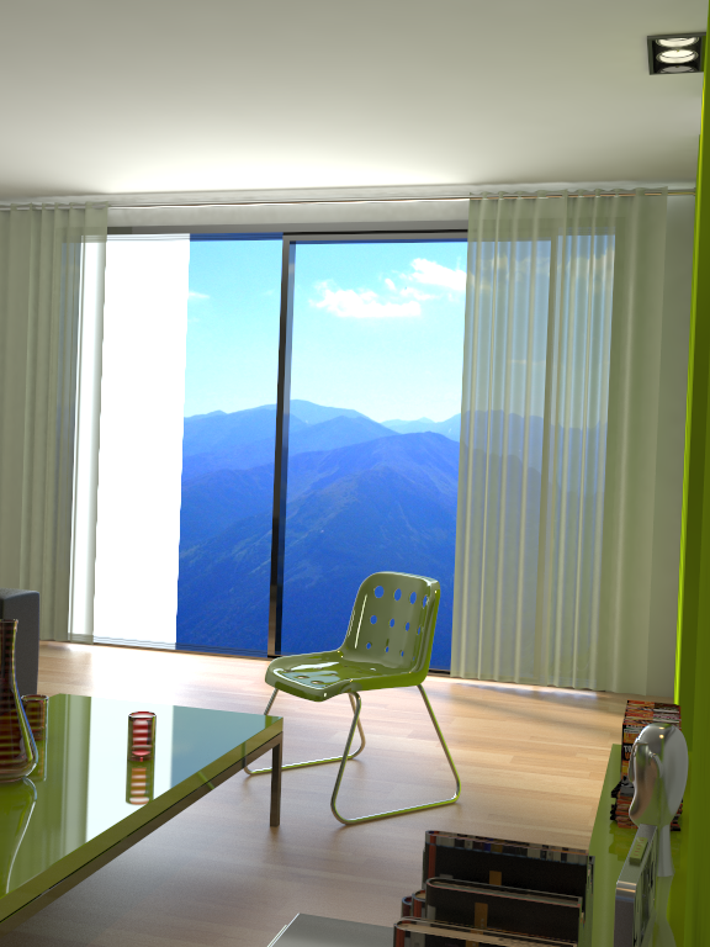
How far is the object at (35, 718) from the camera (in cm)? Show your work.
Edge pixels: (38, 694), (38, 743)
True size ≈ 14.1 cm
Size in pixels = 743 - 694 = 49 px
Focal length ≈ 1090 px
Depth = focal length · true size / size in pixels = 1090 · 14.1 / 49 = 313.7 cm
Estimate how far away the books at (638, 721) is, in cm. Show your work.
Edge pixels: (627, 702), (626, 776)
True size ≈ 19.9 cm
Size in pixels = √((627 - 626)² + (776 - 702)²) = 74 px
Depth = focal length · true size / size in pixels = 1090 · 19.9 / 74 = 293.1 cm
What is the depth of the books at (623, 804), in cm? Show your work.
Edge pixels: (610, 792), (680, 829)
True size ≈ 18.4 cm
Size in pixels = √((680 - 610)² + (829 - 792)²) = 79 px
Depth = focal length · true size / size in pixels = 1090 · 18.4 / 79 = 253.9 cm
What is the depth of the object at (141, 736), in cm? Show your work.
Edge pixels: (142, 710), (141, 761)
True size ≈ 14.0 cm
Size in pixels = √((142 - 141)² + (761 - 710)²) = 51 px
Depth = focal length · true size / size in pixels = 1090 · 14.0 / 51 = 299.2 cm
